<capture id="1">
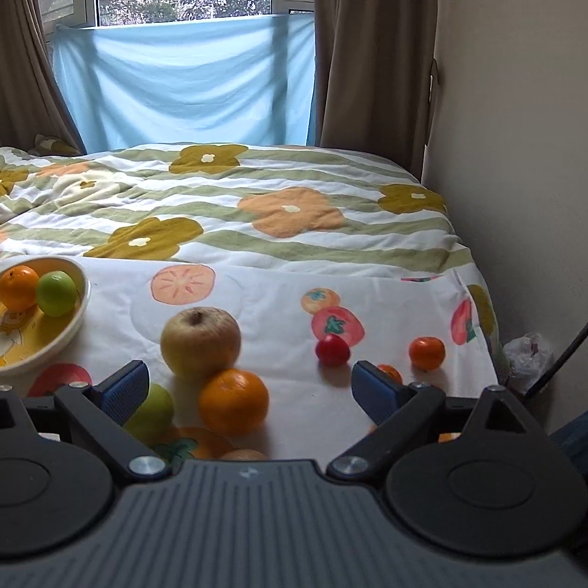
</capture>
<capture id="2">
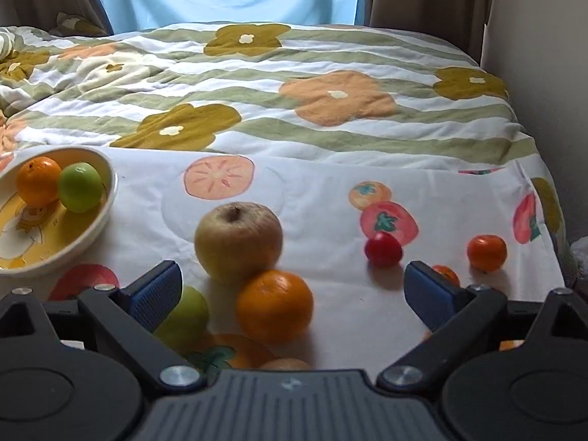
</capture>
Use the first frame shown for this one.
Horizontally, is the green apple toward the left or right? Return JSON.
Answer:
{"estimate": "left"}
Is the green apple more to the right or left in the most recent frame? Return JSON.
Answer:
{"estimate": "left"}
